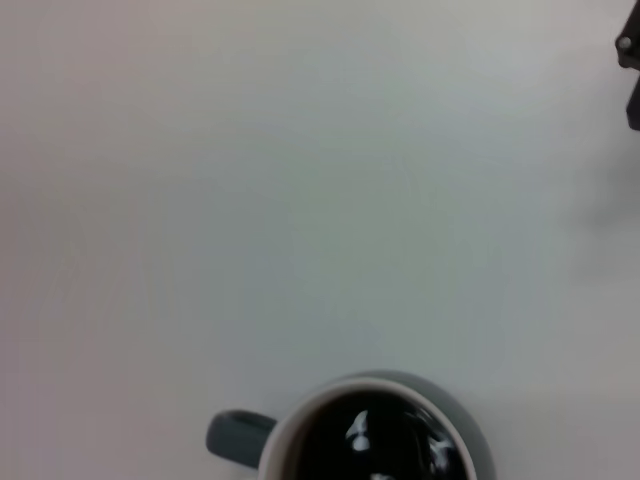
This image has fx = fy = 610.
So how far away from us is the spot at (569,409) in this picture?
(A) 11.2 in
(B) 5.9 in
(A)
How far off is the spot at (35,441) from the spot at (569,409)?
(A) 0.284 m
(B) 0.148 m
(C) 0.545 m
(A)
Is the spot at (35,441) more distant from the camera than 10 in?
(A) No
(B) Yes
(B)
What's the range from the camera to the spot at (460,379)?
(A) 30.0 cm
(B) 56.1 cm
(A)
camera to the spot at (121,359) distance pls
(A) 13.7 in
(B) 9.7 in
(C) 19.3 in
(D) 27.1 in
(A)
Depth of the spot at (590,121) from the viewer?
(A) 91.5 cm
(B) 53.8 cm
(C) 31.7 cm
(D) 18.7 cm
(C)
